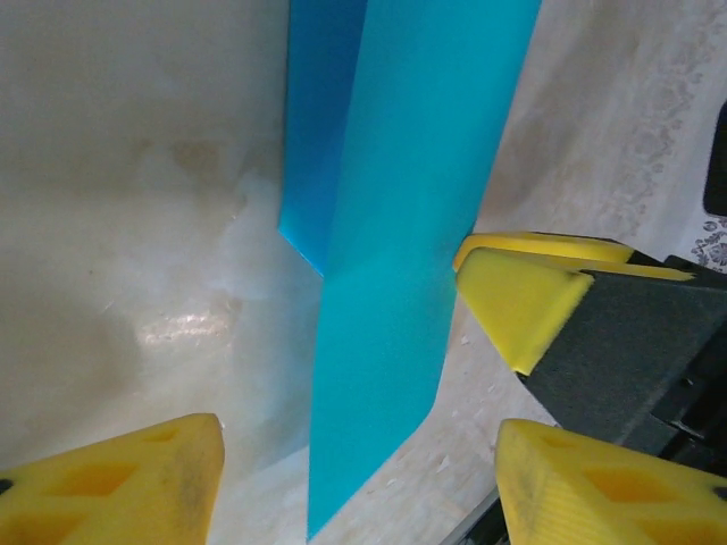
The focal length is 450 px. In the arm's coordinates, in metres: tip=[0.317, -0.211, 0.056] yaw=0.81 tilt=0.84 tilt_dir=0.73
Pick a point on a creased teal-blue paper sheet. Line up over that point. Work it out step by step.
Creased teal-blue paper sheet: at (440, 61)
Going straight down, the gripper lands at: (241, 352)
Error right in the picture: about 0.070 m
Error up in the picture: about 0.067 m
Picture right, in the arm's axes = (cos(yaw), sin(yaw)) = (cos(0.81), sin(0.81)) = (0.689, 0.724)
Picture up, in the arm's axes = (-sin(yaw), cos(yaw)) = (-0.724, 0.689)
Move = error right * picture right + error up * picture up = 0.070 * (0.689, 0.724) + 0.067 * (-0.724, 0.689) = (0.000, 0.097) m
Goal = tip + move = (0.317, -0.211) + (0.000, 0.097) = (0.317, -0.114) m
Distance to move = sqrt(0.000^2 + 0.097^2) = 0.097 m
Lined up before the move (within 0.02 m)? 0.097 >= 0.02, so no
